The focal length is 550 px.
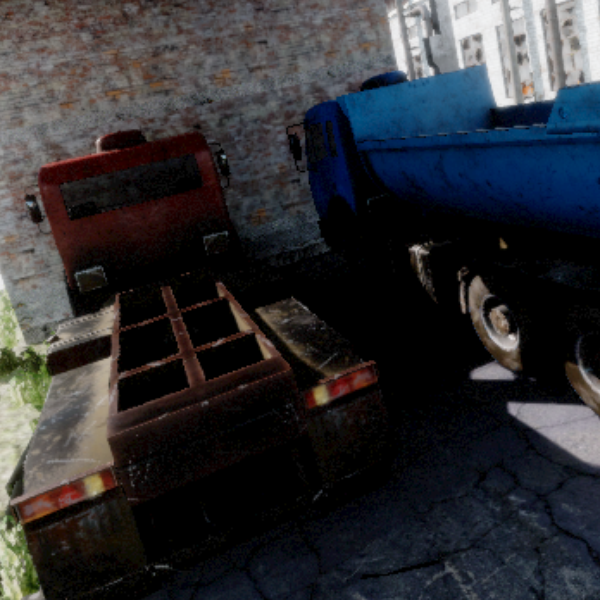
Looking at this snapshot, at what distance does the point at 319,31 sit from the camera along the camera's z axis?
13291 millimetres

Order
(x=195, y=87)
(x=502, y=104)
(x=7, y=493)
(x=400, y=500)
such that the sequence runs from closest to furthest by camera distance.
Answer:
1. (x=400, y=500)
2. (x=7, y=493)
3. (x=195, y=87)
4. (x=502, y=104)

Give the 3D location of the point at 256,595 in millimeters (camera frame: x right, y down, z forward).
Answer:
(-330, 2289, 4707)

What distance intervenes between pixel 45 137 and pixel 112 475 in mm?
10251

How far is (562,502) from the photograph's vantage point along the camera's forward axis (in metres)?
4.71

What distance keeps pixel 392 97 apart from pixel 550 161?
447 cm

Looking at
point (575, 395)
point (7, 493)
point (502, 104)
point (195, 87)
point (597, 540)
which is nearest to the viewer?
point (597, 540)

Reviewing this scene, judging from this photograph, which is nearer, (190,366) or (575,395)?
(190,366)

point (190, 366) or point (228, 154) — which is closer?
point (190, 366)

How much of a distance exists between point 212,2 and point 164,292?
8344 mm

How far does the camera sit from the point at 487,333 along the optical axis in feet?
23.0

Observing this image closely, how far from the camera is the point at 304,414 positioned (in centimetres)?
464

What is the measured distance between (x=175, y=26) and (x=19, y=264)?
6.45 metres

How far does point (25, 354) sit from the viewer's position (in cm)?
1206

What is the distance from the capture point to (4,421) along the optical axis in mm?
9293

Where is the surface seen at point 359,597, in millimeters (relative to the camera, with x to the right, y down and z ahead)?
(449, 2126, 4298)

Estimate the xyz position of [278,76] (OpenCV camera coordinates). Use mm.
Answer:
(-531, -5641, 13276)

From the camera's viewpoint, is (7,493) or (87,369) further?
(7,493)

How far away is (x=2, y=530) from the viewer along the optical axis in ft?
19.4

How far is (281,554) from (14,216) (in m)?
10.4

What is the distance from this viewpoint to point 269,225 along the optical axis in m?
14.1

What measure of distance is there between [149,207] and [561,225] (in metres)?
6.55

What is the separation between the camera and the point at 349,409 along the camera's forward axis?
15.4 feet
